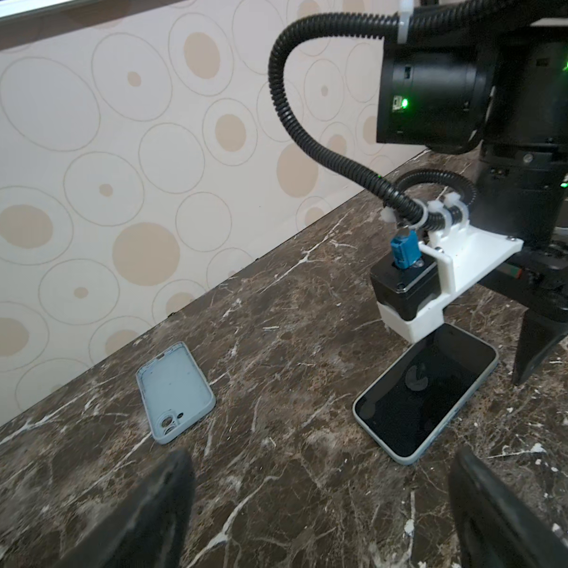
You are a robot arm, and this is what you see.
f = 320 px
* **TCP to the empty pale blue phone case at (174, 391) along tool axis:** 0.254 metres
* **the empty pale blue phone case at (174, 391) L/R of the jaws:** left
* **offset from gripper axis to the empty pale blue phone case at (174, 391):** left 0.187 metres; down 0.217 metres
